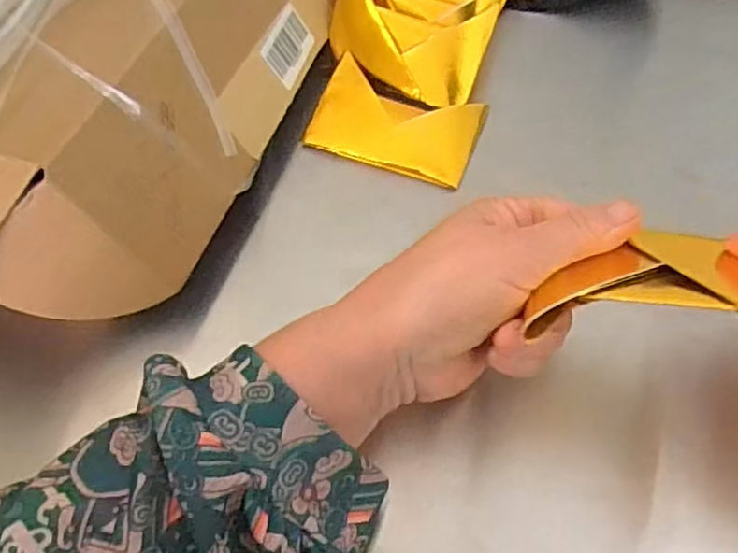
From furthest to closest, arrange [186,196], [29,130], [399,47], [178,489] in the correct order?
[399,47], [186,196], [29,130], [178,489]

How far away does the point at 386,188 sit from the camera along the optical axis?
1.259 feet

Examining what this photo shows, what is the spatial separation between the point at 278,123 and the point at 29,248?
15.8 cm

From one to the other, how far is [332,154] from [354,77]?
0.058 metres

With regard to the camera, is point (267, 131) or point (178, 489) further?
point (267, 131)

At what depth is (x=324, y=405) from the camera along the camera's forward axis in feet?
0.820

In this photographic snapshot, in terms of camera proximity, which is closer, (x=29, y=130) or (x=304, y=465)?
(x=304, y=465)

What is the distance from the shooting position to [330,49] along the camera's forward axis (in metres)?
0.436

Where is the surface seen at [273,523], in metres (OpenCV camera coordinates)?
(-0.034, 0.089, 0.238)

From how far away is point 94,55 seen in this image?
0.303 metres

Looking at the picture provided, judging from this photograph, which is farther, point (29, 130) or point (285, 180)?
point (285, 180)

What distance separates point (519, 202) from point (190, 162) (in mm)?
163

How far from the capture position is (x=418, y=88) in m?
0.425

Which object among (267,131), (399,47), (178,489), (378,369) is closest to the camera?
(178,489)

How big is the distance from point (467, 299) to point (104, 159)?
171mm

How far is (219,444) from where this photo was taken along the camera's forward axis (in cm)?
23.2

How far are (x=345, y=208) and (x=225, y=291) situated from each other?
0.270 ft

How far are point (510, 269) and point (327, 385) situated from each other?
0.083 m

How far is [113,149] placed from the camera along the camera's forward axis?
11.75 inches

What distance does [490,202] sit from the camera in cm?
28.8

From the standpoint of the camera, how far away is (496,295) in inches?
9.96

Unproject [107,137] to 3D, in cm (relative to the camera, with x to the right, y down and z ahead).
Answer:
(-11.5, -6.1, 29.6)

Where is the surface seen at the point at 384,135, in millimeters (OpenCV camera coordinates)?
(10, -86, 399)
